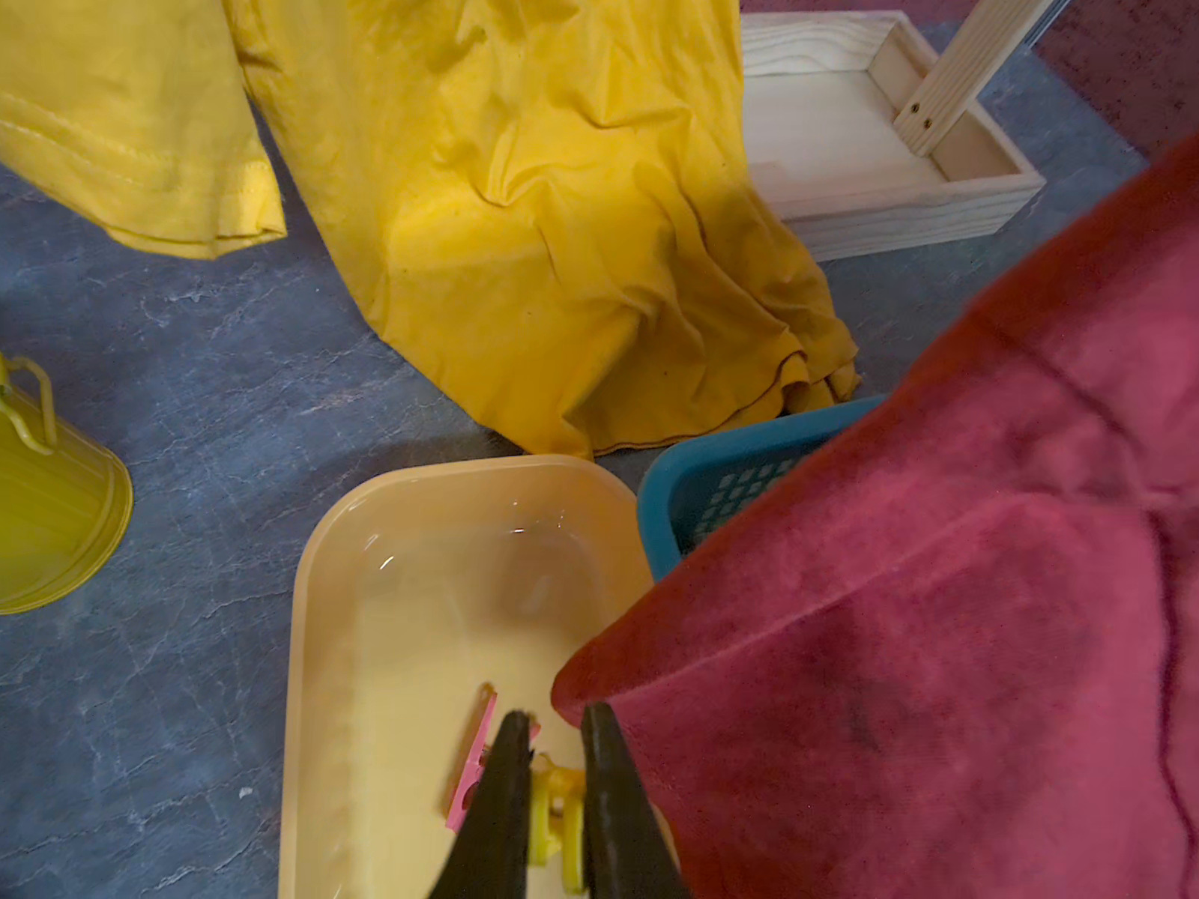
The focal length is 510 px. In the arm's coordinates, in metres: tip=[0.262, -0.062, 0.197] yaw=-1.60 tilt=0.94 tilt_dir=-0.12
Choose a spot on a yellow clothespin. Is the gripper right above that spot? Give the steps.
Yellow clothespin: pixel (556, 813)
Going straight down, the gripper lands at: (513, 723)
Gap right in the image: about -0.002 m
Gap up in the image: about -0.011 m
Image right, in the arm's axes = (cos(yaw), sin(yaw)) = (cos(-1.60), sin(-1.60)) = (-0.029, -1.000)
Image up, in the arm's axes = (-sin(yaw), cos(yaw)) = (1.000, -0.029)
Move = gap right * image right + gap up * image up = -0.002 * (-0.029, -1.000) + (-0.011) * (1.000, -0.029) = (-0.011, 0.002) m
Goal = tip + move = (0.262, -0.062) + (-0.011, 0.002) = (0.251, -0.060) m
Length of the move = sqrt((-0.011)^2 + 0.002^2) = 0.011 m
Lined up (within 0.02 m)? 0.011 < 0.02, so yes
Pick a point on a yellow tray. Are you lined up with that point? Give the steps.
Yellow tray: pixel (342, 624)
Going straight down, the gripper lands at: (513, 723)
Gap right in the image: about -0.087 m
Gap up in the image: about 0.040 m
Image right, in the arm's axes = (cos(yaw), sin(yaw)) = (cos(-1.60), sin(-1.60)) = (-0.029, -1.000)
Image up, in the arm's axes = (-sin(yaw), cos(yaw)) = (1.000, -0.029)
Move = gap right * image right + gap up * image up = -0.087 * (-0.029, -1.000) + 0.040 * (1.000, -0.029) = (0.043, 0.086) m
Goal = tip + move = (0.262, -0.062) + (0.043, 0.086) = (0.305, 0.024) m
Length of the move = sqrt(0.043^2 + 0.086^2) = 0.096 m
Lined up (within 0.02 m)? 0.096 >= 0.02, so no
